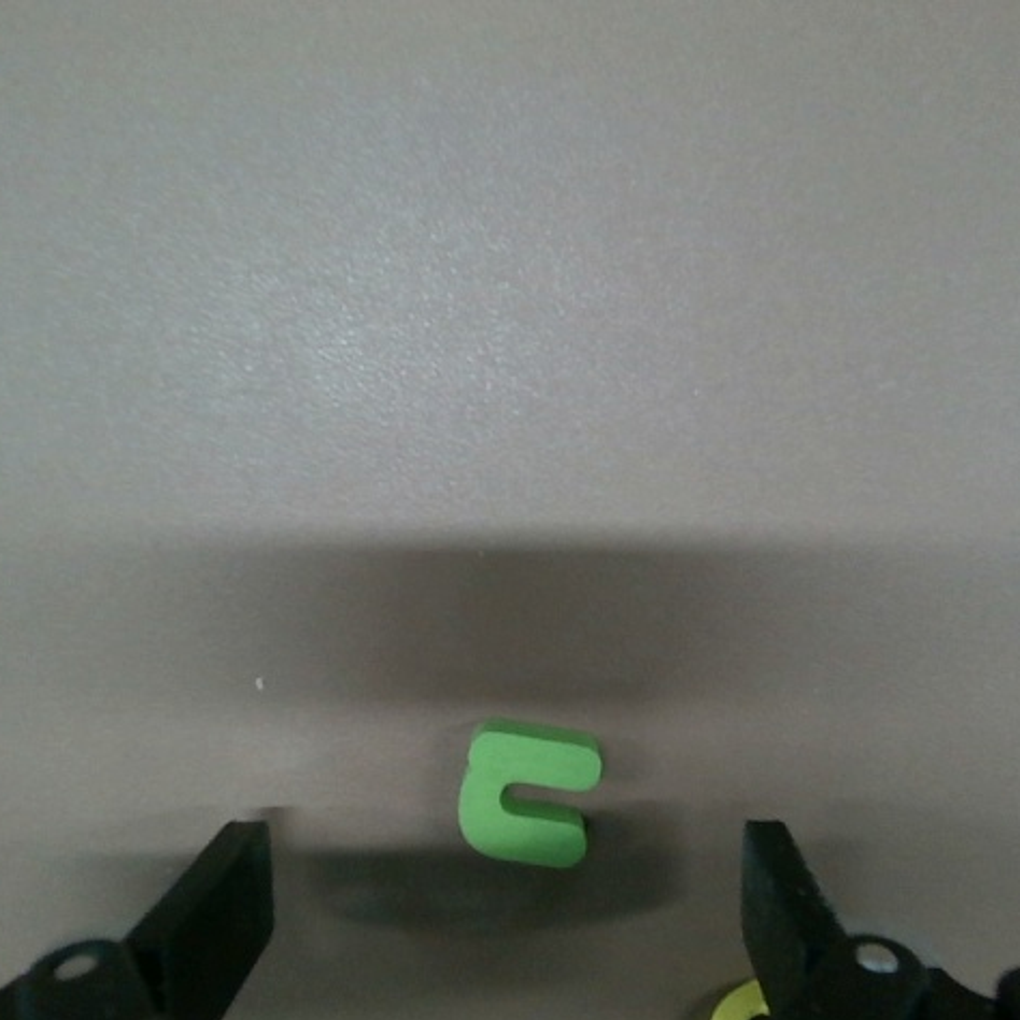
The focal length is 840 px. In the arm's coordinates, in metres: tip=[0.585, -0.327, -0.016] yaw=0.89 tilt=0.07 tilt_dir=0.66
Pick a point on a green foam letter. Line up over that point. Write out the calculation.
Green foam letter: at (487, 795)
Going straight down, the gripper lands at: (507, 841)
Error right in the image ≈ -0.003 m
Error up in the image ≈ 0.015 m
Image right, in the arm's axes = (cos(yaw), sin(yaw)) = (cos(0.89), sin(0.89)) = (0.629, 0.777)
Image up, in the arm's axes = (-sin(yaw), cos(yaw)) = (-0.777, 0.629)
Move = error right × image right + error up × image up = -0.003 × (0.629, 0.777) + 0.015 × (-0.777, 0.629) = (-0.014, 0.007) m
New position = tip + move = (0.585, -0.327) + (-0.014, 0.007) = (0.571, -0.320) m
Distance to move = √((-0.014)² + 0.007²) = 0.016 m
Lined up before the move (within 0.02 m)? 0.016 < 0.02, so yes
